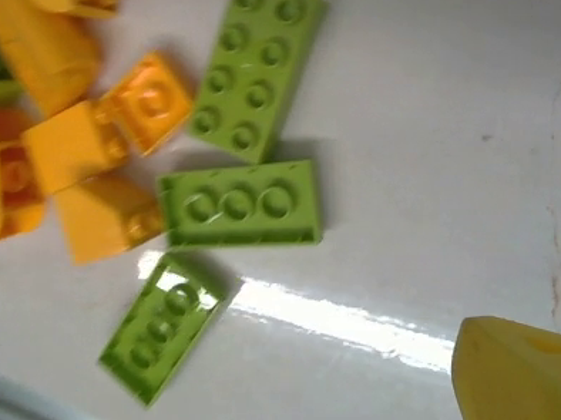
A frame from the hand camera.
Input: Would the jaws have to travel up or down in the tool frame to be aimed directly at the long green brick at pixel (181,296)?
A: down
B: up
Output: A
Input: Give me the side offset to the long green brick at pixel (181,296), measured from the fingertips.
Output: 1.4 cm left
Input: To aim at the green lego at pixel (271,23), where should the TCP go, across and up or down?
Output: 1.9 cm right; 2.0 cm up
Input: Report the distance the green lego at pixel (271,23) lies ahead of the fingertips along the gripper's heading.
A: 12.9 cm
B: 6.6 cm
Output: A
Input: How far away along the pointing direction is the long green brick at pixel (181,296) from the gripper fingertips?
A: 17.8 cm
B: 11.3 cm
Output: B
